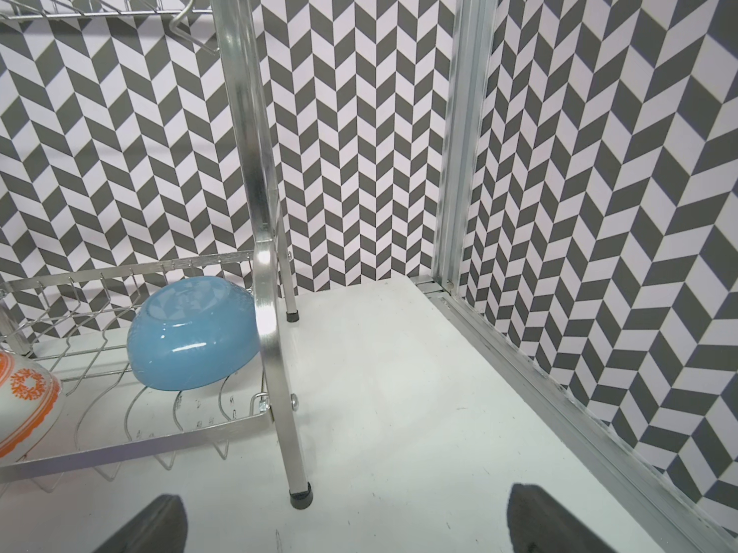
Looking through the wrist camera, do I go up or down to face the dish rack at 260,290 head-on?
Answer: It has to go up to point at the dish rack at 260,290.
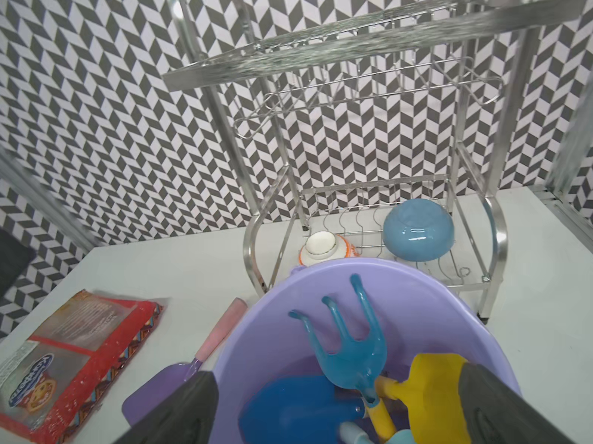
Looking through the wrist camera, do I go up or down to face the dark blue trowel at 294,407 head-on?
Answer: It has to go down to point at the dark blue trowel at 294,407.
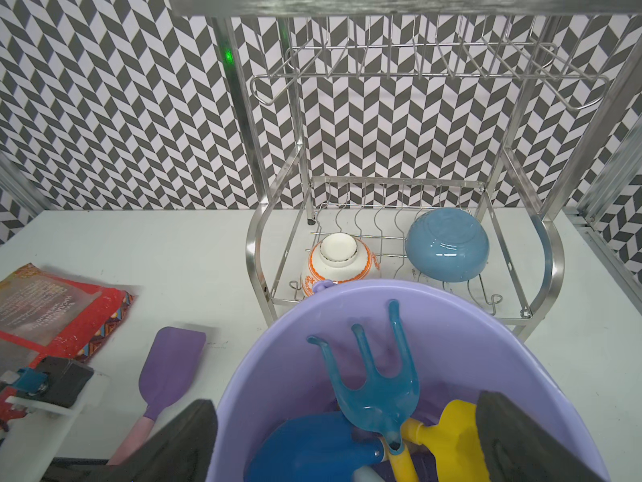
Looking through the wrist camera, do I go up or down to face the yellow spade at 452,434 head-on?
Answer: It has to go down to point at the yellow spade at 452,434.
